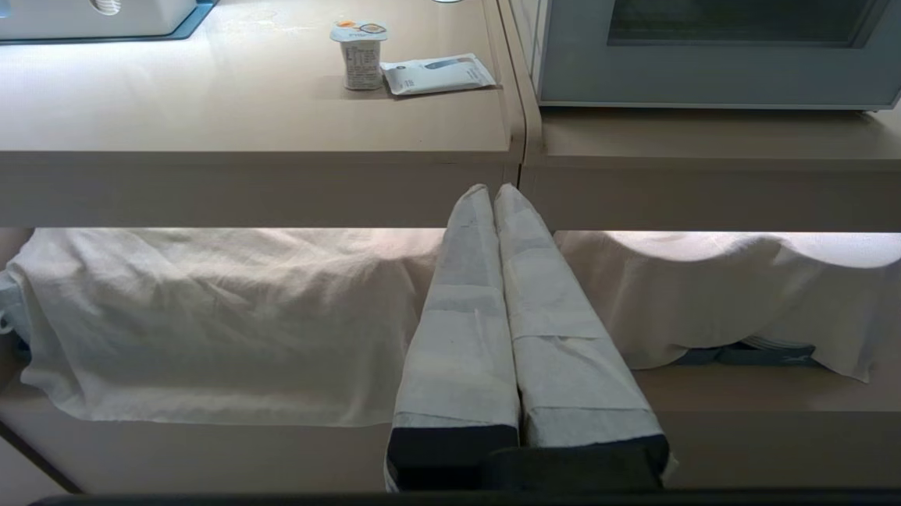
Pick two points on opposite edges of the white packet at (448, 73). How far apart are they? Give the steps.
True span ≈ 12.2 cm
Opposite edges: (386, 80), (486, 69)
Span in the image = √((486 - 386)² + (80 - 69)²) = 101 px
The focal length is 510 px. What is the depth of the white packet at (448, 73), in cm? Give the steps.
Distance from the camera = focal length · true span / span in the image = 510 · 12.2 / 101 = 61.6 cm
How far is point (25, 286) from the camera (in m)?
0.787
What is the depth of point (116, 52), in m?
0.674
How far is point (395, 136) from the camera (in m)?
0.504
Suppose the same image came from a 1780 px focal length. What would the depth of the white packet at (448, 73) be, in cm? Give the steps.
Distance from the camera = focal length · true span / span in the image = 1780 · 12.2 / 101 = 215.0 cm
